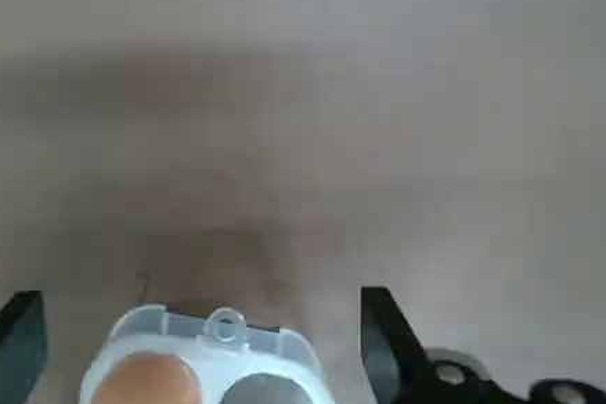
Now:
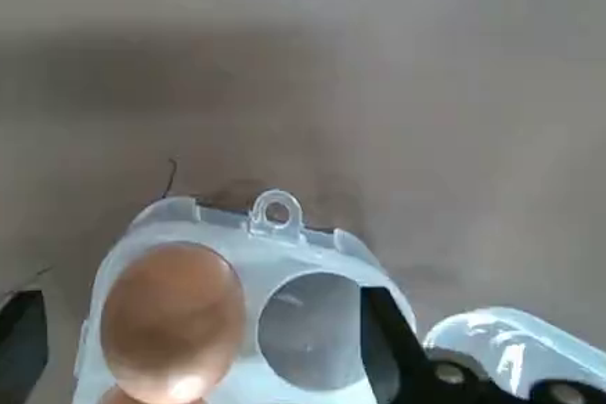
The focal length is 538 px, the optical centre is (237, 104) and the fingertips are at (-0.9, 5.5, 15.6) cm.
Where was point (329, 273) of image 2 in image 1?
[270, 373]
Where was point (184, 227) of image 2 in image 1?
[153, 339]
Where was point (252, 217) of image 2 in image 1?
[206, 331]
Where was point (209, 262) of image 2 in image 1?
[173, 368]
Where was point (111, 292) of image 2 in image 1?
[94, 400]
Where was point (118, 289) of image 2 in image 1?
[100, 398]
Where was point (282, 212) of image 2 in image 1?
[230, 327]
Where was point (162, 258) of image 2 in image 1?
[136, 366]
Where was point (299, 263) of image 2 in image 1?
[244, 367]
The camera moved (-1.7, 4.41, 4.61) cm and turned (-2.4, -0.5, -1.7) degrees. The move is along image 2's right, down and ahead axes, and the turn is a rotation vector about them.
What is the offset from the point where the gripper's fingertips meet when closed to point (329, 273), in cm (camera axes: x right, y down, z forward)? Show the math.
In image 1: (270, 373)
Lens distortion: small
Corrected for the turn = (270, 373) rotated by (2.4, 0.5, 1.7) degrees = (267, 346)
Parallax in y = 346 - 273 = 73 px
Pixels from centre = 346 - 104 = 242 px
Depth = (focal length * move down - pixels from centre * move ahead) / parallax = (538 * 4.41 - 242 * 4.61) / 73 = (2372.58 - 1115.62) / 73 = 1256.96 / 73 = 17.2 cm
Right of the camera = (x - centre x) * depth / focal length = (329 - 237) * 17.2 / 538 = 2.9 cm
Down from the camera = (y - centre y) * depth / focal length = (273 - 104) * 17.2 / 538 = 5.4 cm
From the fingertips = (right, down, depth) - fingertips = (2.9, 5.4, 17.2) - (-0.9, 5.5, 15.6) = (3.8, -0.1, 1.6) cm
Between the fingers? no
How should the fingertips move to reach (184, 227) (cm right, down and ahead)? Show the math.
In image 1: (153, 339)
Lens distortion: small
Corrected for the turn = (153, 339) rotated by (2.4, 0.5, 1.7) degrees = (153, 310)
Parallax in y = 310 - 227 = 83 px
Pixels from centre = 310 - 104 = 206 px
Depth = (focal length * move down - pixels from centre * move ahead) / parallax = (538 * 4.41 - 206 * 4.61) / 83 = (2372.58 - 949.66) / 83 = 1422.92 / 83 = 17.1 cm
Right of the camera = (x - centre x) * depth / focal length = (184 - 237) * 17.1 / 538 = -1.7 cm
Down from the camera = (y - centre y) * depth / focal length = (227 - 104) * 17.1 / 538 = 3.9 cm
From the fingertips = (right, down, depth) - fingertips = (-1.7, 3.9, 17.1) - (-0.9, 5.5, 15.6) = (-0.8, -1.6, 1.5) cm
Between the fingers? no
